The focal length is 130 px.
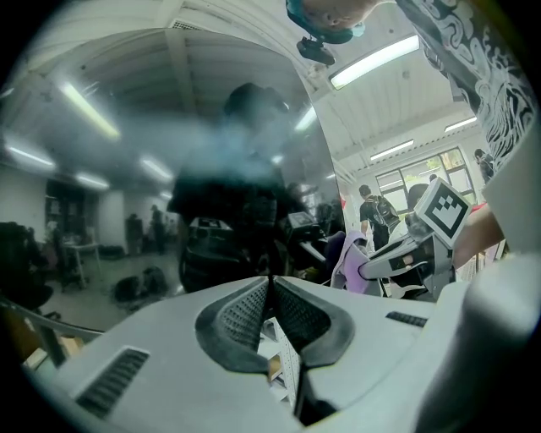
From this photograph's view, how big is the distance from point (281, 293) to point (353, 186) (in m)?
5.060

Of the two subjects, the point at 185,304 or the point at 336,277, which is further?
the point at 336,277

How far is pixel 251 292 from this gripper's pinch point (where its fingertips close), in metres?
0.036

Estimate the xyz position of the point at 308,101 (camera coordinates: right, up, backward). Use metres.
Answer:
(0.108, 0.305, -0.275)

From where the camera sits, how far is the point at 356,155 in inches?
118.94

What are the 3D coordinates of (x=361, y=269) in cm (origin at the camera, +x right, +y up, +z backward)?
(15.0, -9.3, -17.1)

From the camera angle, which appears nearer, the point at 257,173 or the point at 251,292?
the point at 251,292

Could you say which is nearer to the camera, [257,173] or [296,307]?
[296,307]

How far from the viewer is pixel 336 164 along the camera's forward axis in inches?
114.58

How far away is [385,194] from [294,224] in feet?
16.992

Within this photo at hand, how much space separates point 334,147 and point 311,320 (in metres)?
3.671

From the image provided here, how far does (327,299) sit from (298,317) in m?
0.026

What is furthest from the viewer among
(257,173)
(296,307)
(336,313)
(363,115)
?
(363,115)

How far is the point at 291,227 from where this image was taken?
0.183 m

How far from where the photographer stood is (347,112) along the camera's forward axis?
69.20 inches

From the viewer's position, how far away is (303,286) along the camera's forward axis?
0.263 ft

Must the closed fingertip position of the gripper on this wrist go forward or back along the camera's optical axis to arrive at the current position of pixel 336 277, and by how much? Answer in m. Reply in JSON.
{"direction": "forward", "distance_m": 0.091}

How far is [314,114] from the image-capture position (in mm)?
275

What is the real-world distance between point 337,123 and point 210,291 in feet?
9.951

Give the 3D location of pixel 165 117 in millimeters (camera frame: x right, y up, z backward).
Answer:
(-130, 119, -110)

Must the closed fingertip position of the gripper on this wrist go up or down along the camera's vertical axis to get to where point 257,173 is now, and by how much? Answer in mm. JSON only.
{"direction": "up", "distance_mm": 106}

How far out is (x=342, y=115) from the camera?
1844 mm

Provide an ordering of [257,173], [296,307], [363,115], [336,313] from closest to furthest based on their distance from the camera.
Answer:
[336,313]
[296,307]
[257,173]
[363,115]

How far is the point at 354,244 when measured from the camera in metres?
0.194

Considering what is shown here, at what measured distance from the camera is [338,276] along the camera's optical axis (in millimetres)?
200

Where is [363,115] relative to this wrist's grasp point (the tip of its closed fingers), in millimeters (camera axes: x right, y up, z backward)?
(1851, 1962, -1682)

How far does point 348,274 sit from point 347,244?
0.052 m
